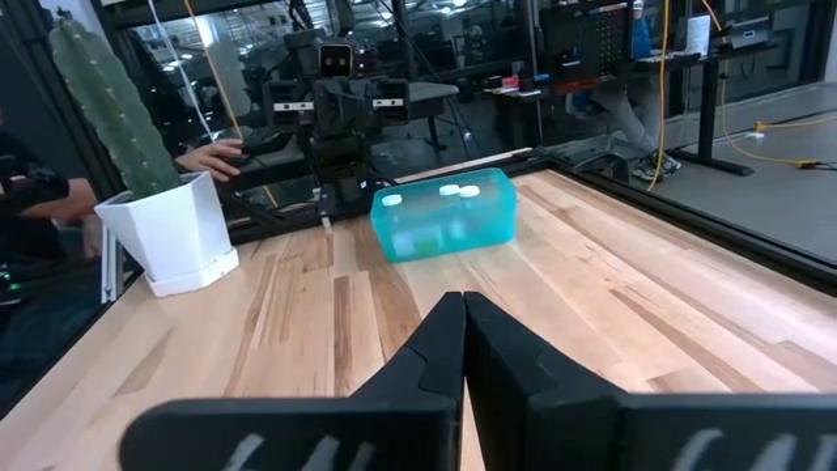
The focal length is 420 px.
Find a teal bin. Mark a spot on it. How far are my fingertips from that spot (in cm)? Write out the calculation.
Where the fingertips would meet: pixel (468, 307), depth ≈ 10.9 cm
Teal bin: pixel (445, 226), depth ≈ 51.5 cm
Forward = object depth - fingertip depth = 51.5 - 10.9 = 40.6 cm
Right of the fingertips ≈ 1.1 cm
Down from the fingertips ≈ -2.9 cm
Straight-line distance = √(forward² + right² + down²) = √(40.6² + 1.1² + (-2.9)²) = 40.7 cm
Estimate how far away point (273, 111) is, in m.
0.519
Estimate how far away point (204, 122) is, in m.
3.381
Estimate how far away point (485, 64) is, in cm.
351.4
